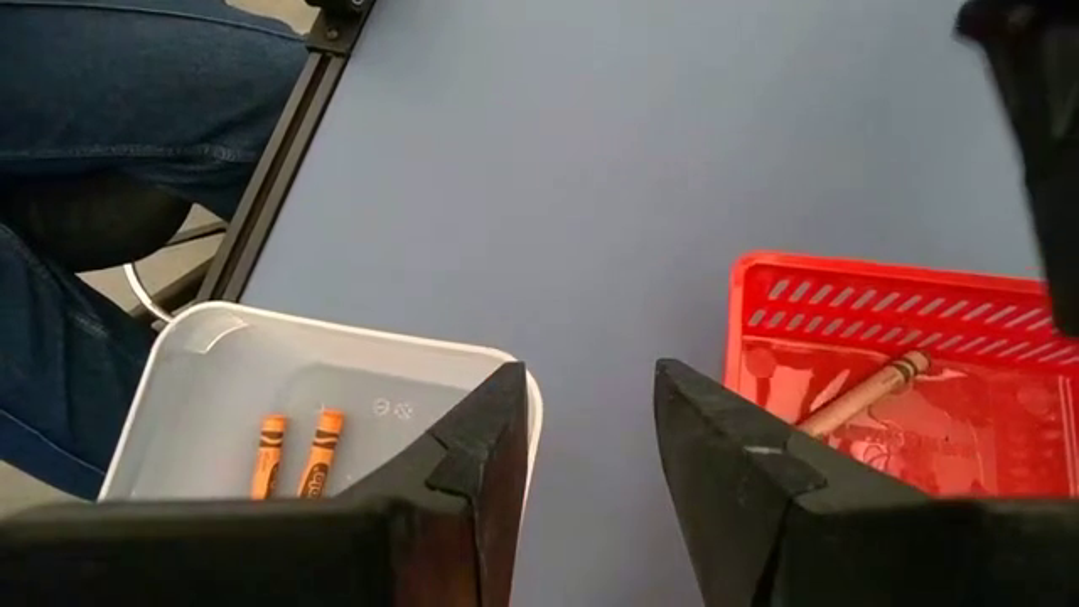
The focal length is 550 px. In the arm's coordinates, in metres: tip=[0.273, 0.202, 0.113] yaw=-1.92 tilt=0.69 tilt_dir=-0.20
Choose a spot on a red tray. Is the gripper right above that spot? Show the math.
Red tray: pixel (894, 361)
Going straight down, the gripper lands at: (599, 439)
Error right in the image ~ 0.113 m
Error up in the image ~ 0.027 m
Image right, in the arm's axes = (cos(yaw), sin(yaw)) = (cos(-1.92), sin(-1.92)) = (-0.342, -0.940)
Image up, in the arm's axes = (-sin(yaw), cos(yaw)) = (0.940, -0.342)
Move = error right * image right + error up * image up = 0.113 * (-0.342, -0.940) + 0.027 * (0.940, -0.342) = (-0.013, -0.115) m
New position = tip + move = (0.273, 0.202) + (-0.013, -0.115) = (0.260, 0.087) m
Length of the move = sqrt((-0.013)**2 + (-0.115)**2) = 0.116 m
Lined up (within 0.02 m)? 0.116 >= 0.02, so no
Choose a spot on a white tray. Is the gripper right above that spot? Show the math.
White tray: pixel (221, 405)
Going straight down, the gripper lands at: (599, 439)
Error right in the image ~ -0.136 m
Error up in the image ~ 0.010 m
Image right, in the arm's axes = (cos(yaw), sin(yaw)) = (cos(-1.92), sin(-1.92)) = (-0.342, -0.940)
Image up, in the arm's axes = (-sin(yaw), cos(yaw)) = (0.940, -0.342)
Move = error right * image right + error up * image up = -0.136 * (-0.342, -0.940) + 0.010 * (0.940, -0.342) = (0.056, 0.124) m
New position = tip + move = (0.273, 0.202) + (0.056, 0.124) = (0.329, 0.326) m
Length of the move = sqrt(0.056**2 + 0.124**2) = 0.136 m
Lined up (within 0.02 m)? 0.136 >= 0.02, so no
